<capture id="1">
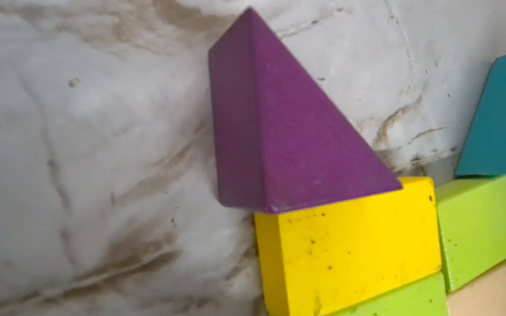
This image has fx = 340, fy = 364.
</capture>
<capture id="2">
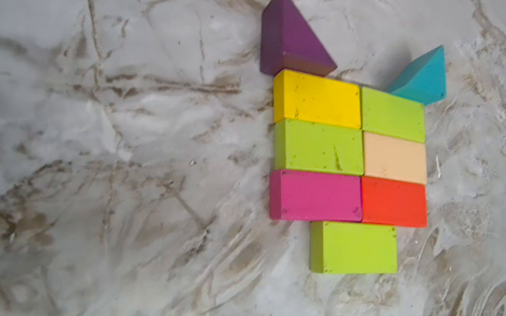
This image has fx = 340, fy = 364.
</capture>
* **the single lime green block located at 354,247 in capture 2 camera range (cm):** 21.7
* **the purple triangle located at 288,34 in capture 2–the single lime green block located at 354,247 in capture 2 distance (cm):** 12.9
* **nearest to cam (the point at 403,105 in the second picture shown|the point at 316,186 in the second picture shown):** point at 316,186 in the second picture shown
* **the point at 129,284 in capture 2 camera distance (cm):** 17.4
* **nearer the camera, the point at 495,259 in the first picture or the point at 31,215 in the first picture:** point at 31,215 in the first picture
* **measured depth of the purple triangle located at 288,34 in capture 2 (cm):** 20.4
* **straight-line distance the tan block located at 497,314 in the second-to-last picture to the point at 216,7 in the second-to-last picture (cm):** 14.2
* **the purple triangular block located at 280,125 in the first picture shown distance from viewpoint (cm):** 7.3
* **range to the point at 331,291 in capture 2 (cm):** 22.1
